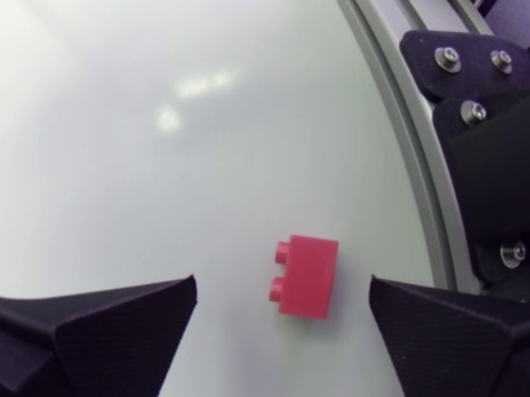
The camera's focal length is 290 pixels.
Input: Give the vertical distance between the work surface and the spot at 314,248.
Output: 0.032 m
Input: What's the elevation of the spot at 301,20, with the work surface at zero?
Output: 0.000 m
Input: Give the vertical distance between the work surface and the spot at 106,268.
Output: 0.000 m
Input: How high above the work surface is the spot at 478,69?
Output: 0.046 m
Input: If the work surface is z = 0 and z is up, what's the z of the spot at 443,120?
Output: 0.045 m
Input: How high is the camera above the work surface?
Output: 0.144 m
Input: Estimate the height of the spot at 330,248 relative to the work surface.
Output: 0.031 m
